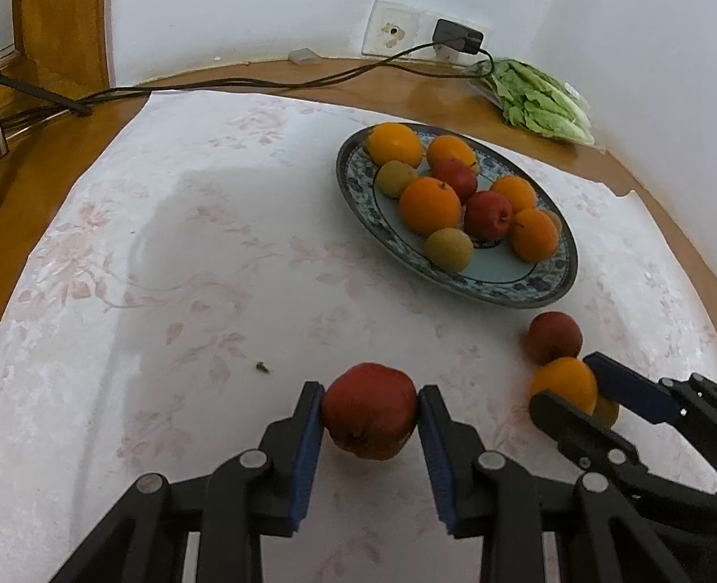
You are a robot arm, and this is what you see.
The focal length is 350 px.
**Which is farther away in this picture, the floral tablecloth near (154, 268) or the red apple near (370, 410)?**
floral tablecloth

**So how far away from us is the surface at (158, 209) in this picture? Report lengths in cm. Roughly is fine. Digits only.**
17

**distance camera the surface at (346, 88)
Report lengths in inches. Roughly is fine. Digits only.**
13

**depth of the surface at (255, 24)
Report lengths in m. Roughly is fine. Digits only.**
0.31

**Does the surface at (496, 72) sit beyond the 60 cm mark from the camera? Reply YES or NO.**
NO

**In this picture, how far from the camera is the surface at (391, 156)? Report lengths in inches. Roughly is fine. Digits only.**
8

